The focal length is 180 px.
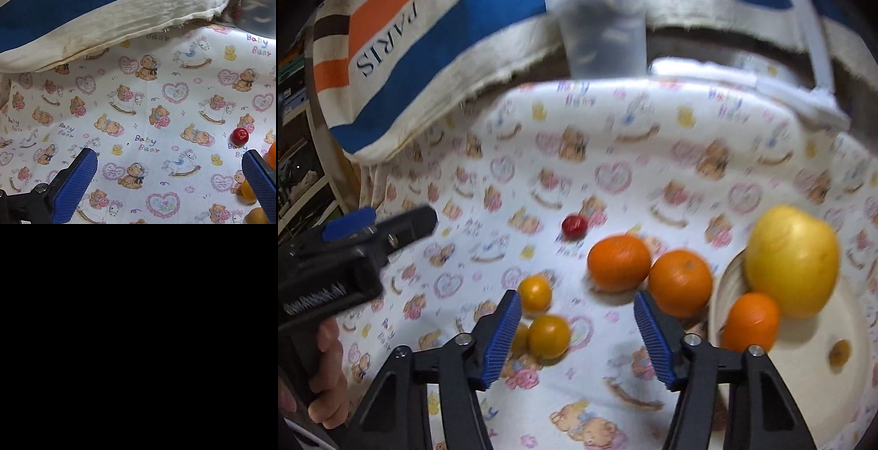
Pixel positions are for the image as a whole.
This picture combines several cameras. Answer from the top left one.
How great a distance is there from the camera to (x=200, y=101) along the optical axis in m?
0.240

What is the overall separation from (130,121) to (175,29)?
0.146m

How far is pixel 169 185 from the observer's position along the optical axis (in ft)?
0.634

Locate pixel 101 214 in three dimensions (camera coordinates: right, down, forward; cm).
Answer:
(-4.4, 11.1, 17.0)

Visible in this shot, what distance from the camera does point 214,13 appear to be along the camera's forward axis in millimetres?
167

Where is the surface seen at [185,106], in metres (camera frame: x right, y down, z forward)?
(0.067, -0.008, 0.247)

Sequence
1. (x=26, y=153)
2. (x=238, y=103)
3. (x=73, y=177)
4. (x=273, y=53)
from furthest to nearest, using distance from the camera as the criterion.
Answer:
(x=26, y=153)
(x=238, y=103)
(x=273, y=53)
(x=73, y=177)

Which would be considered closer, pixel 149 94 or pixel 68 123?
pixel 149 94

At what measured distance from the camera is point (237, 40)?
0.583 ft

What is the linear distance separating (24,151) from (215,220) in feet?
0.977

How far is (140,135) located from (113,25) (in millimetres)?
155

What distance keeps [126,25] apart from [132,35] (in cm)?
1.3

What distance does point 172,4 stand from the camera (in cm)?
15.0

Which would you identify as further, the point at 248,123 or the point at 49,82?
the point at 49,82

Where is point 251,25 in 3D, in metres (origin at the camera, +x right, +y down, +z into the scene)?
(0.144, -0.113, 0.178)

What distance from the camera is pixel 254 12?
166mm

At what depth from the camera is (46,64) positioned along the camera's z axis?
0.609 ft

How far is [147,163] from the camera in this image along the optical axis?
0.221 m

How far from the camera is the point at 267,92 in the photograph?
20.5 cm

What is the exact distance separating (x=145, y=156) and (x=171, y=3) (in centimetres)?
18.4

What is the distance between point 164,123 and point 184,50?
11.0 cm

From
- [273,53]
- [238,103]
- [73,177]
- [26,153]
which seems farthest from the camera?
[26,153]

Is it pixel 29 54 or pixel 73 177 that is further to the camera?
pixel 29 54
